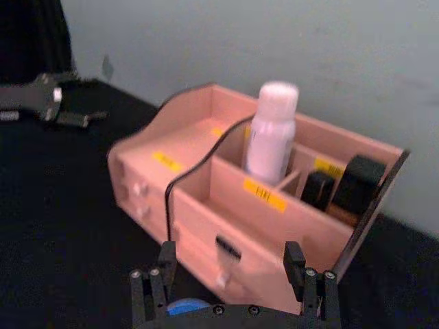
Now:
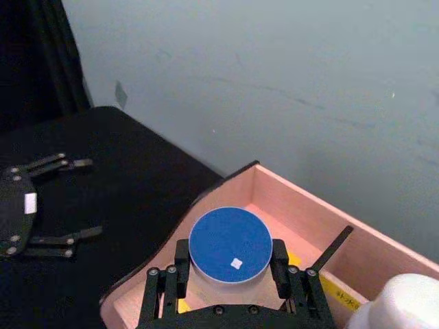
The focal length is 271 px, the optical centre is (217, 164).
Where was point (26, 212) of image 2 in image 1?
[55, 97]
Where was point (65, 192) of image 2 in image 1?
[64, 130]
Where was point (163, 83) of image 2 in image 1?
[146, 51]
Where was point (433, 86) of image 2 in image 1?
[315, 30]
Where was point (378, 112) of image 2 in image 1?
[290, 51]
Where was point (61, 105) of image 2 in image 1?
hidden
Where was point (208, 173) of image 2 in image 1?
hidden
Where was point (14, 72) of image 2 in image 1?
[9, 45]
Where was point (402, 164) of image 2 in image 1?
[306, 85]
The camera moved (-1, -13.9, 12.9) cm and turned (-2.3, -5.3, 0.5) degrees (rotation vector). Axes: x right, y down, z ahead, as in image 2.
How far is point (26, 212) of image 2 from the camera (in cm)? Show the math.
In image 1: (55, 97)
Lens distortion: small
Corrected for the turn = (55, 97) rotated by (2.3, 5.3, -0.5) degrees = (85, 90)
Disparity in y = 90 - 212 = -122 px
Pixels from centre = 90 - 164 = -74 px
Depth = (focal length · move down - pixels from centre · move ahead) / disparity = (271 · (-13.9) - (-74) · 12.9) / (-122) = (-3766.9 - (-954.6)) / (-122) = -2812.3 / (-122) = 23.1 cm
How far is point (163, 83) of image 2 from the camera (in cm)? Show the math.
In image 1: (146, 51)
Lens distortion: small
Corrected for the turn = (146, 51) rotated by (2.3, 5.3, -0.5) degrees = (170, 41)
Disparity in y = 41 - 83 = -42 px
Pixels from centre = 41 - 164 = -123 px
Depth = (focal length · move down - pixels from centre · move ahead) / disparity = (271 · (-13.9) - (-123) · 12.9) / (-42) = (-3766.9 - (-1586.7)) / (-42) = -2180.2 / (-42) = 51.9 cm
